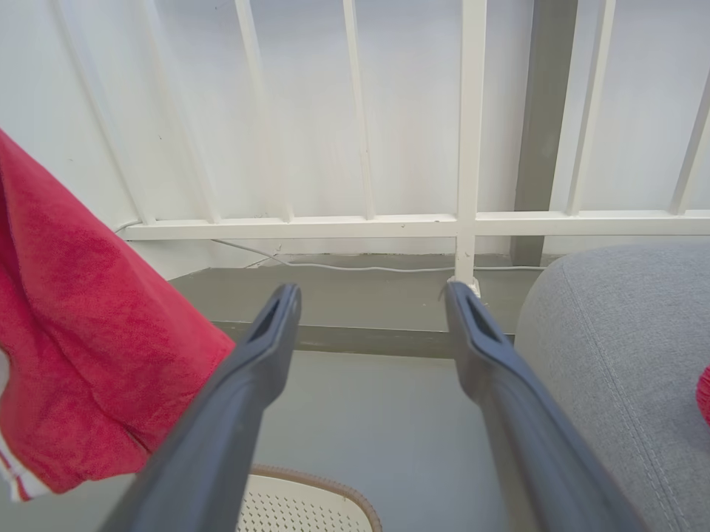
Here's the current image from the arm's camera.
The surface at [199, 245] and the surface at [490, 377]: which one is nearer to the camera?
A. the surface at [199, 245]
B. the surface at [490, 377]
B. the surface at [490, 377]

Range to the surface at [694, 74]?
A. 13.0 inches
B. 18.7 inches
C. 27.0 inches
C. 27.0 inches

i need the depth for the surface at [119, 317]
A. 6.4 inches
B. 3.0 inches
A. 6.4 inches

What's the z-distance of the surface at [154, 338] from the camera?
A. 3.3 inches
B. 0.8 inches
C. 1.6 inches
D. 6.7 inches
D. 6.7 inches

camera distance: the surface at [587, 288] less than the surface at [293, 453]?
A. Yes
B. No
A. Yes

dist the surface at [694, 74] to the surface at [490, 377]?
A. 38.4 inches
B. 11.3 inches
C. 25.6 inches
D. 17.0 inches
A. 38.4 inches

